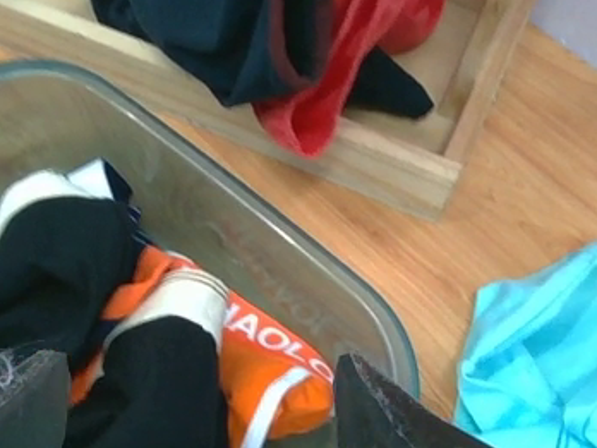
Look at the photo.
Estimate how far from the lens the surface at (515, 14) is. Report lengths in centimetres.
56.8 centimetres
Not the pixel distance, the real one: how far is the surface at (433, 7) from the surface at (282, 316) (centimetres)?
29.7 centimetres
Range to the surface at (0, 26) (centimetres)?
57.5 centimetres
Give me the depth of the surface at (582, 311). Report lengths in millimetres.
505 millimetres
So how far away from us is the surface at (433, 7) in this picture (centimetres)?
62.5 centimetres
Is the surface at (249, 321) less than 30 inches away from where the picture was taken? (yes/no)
yes
